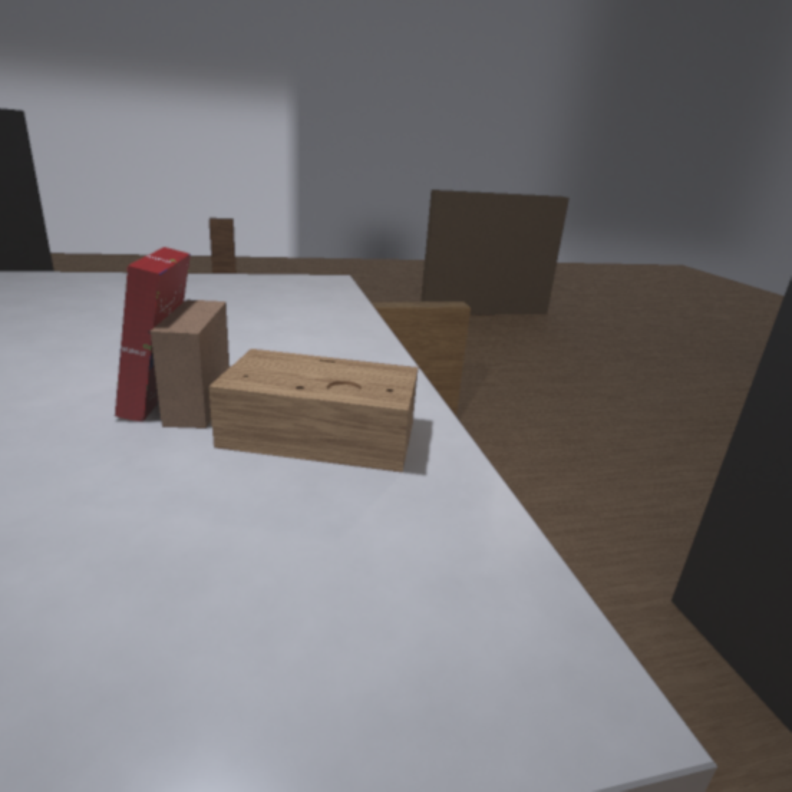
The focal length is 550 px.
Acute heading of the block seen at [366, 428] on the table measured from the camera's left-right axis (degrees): 7 degrees
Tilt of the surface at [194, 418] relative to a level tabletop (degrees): 90 degrees
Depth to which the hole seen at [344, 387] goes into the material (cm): 0.4 cm
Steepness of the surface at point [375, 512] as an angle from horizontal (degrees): 0 degrees
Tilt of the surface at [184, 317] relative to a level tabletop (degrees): 0 degrees
